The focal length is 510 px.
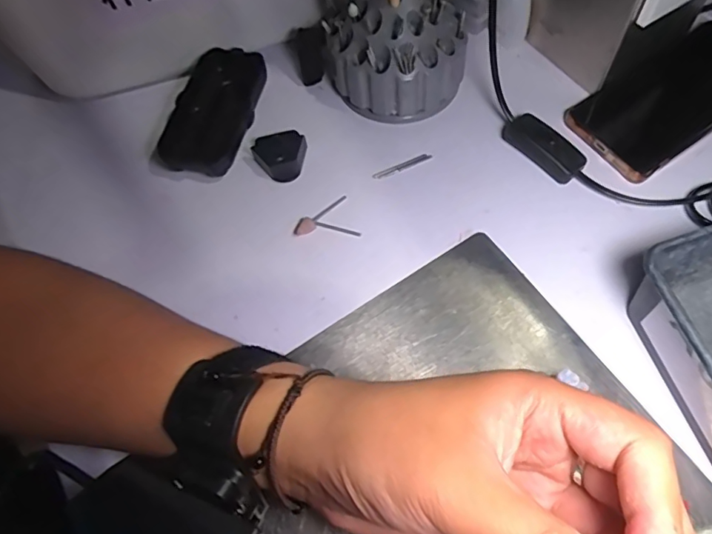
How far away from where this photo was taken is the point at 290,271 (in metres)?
0.342

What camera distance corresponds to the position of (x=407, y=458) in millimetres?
174

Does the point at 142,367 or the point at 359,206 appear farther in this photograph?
the point at 359,206

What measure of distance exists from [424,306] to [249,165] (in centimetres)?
16.9

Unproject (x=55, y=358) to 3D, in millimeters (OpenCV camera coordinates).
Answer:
(-136, 42, 246)

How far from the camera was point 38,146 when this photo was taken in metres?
0.430

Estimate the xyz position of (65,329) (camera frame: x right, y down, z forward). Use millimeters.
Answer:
(-137, 30, 255)

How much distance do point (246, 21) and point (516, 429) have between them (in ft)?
1.186

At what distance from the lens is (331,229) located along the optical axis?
358mm

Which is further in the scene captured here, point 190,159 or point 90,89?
point 90,89

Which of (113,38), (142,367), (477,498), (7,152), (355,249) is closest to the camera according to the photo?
(477,498)

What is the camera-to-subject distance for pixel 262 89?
1.329 ft

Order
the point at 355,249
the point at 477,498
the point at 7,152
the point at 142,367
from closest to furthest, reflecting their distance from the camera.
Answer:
the point at 477,498 < the point at 142,367 < the point at 355,249 < the point at 7,152

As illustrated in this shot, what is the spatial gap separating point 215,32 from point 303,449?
13.13 inches

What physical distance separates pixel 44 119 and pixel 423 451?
0.409 m

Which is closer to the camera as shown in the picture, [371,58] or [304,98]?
[371,58]

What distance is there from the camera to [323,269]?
34.2 centimetres

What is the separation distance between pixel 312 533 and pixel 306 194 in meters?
0.217

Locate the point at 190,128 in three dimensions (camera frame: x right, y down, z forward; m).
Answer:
(-0.119, -0.101, 0.385)

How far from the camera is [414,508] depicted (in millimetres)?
168

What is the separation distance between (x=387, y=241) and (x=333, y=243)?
3.7 cm

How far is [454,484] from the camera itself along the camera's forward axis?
6.50 inches

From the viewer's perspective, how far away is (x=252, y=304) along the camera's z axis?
33.4cm
